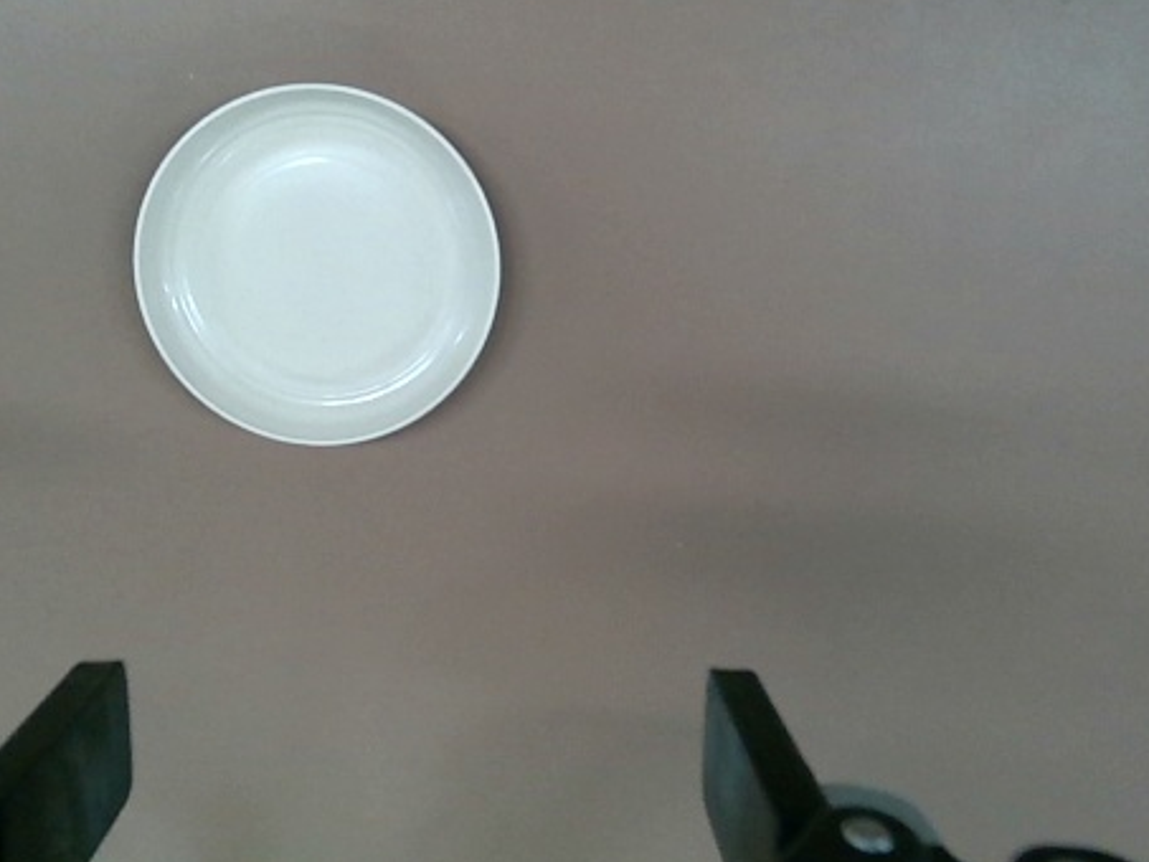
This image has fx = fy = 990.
Prompt: Not the length, the width: how wide is the plate? I need it in meters.
Response: 0.198m

Prompt: Let me know the depth of the plate. I need it in meters.
Response: 0.552m

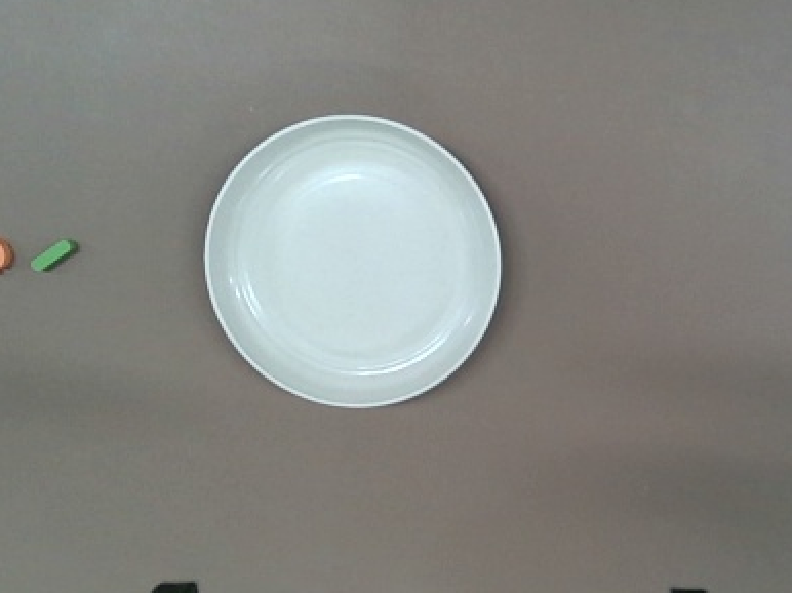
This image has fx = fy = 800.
Prompt: Let me know the depth of the plate. I need it in meters.
Response: 0.552m

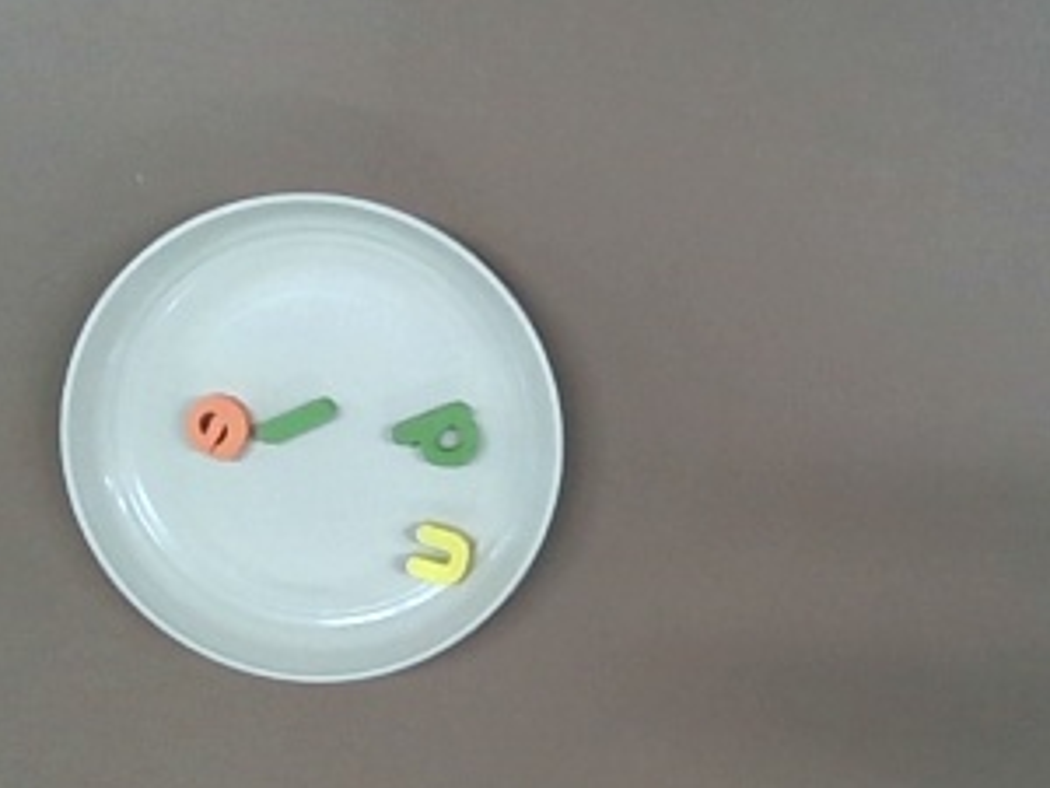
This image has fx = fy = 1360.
Prompt: Let me know the depth of the plate at (397, 418). I need it in meters.
Response: 0.555m

